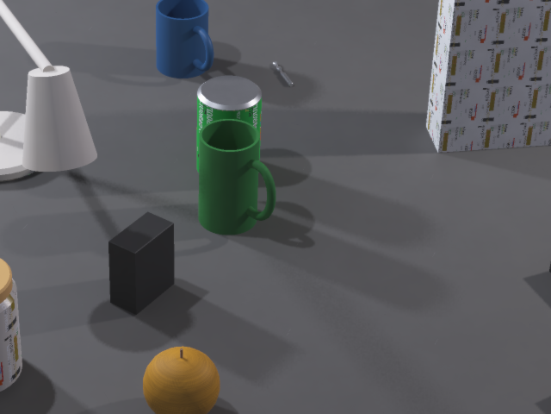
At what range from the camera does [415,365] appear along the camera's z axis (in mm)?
1637

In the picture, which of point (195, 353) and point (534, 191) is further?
point (534, 191)

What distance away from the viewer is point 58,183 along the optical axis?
6.163 ft

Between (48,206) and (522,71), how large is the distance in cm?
57.6

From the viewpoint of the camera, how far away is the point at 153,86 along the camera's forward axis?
6.765 feet

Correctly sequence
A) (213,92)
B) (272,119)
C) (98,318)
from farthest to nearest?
(272,119) → (213,92) → (98,318)

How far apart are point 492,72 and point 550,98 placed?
0.09m

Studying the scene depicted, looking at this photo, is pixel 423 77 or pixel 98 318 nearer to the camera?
pixel 98 318

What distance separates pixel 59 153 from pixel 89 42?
0.61 metres

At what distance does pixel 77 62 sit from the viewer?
2.10 metres

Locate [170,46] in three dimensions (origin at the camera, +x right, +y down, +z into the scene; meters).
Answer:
(-0.134, -0.204, 2.056)

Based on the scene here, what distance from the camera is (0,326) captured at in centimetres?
153.3

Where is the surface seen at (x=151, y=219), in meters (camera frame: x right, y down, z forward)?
(-0.130, 0.013, 1.687)

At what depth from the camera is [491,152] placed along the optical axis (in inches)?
77.32

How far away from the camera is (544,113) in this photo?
1951mm

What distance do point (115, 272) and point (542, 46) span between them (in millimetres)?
586

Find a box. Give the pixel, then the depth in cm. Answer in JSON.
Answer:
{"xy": [141, 262], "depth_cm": 165.7}

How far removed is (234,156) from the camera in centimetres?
174.7
